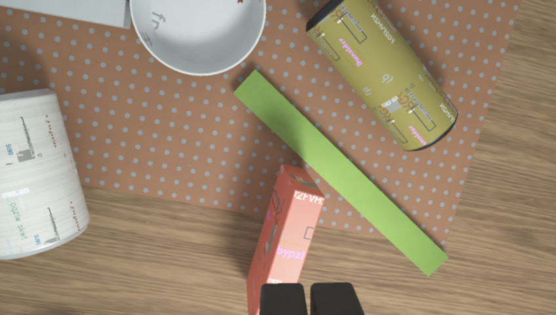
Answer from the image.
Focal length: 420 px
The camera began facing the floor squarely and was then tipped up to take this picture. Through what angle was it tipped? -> 13°
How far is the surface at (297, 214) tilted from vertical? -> 90°
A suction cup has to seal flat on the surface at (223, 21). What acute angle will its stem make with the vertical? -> 0°
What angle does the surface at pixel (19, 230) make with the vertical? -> 78°
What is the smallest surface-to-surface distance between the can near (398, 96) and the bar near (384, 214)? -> 3.9 cm
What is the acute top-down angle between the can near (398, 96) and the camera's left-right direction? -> 49°
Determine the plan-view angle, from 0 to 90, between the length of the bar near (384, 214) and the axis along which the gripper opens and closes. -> 44°
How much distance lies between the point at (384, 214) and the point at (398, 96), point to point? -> 11.6 cm
